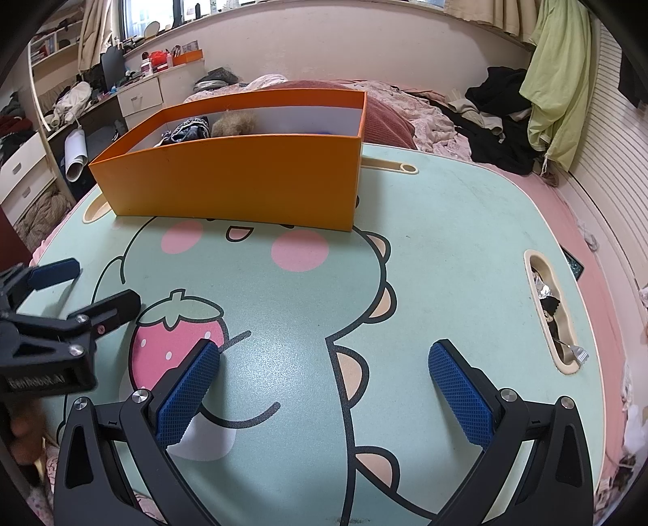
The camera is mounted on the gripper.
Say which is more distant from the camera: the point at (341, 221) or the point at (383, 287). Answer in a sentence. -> It would be the point at (341, 221).
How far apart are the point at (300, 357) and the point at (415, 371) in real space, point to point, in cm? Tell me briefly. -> Somewhere around 5.5 cm.
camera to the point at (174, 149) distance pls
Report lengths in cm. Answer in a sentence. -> Its depth is about 12.1 cm.
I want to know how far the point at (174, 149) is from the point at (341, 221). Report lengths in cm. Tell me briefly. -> About 11.8 cm, straight-line.
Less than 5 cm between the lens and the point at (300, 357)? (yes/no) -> no
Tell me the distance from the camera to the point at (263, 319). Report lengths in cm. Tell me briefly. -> 12.0 cm from the camera.
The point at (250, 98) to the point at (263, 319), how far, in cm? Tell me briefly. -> Estimated: 21.9 cm.
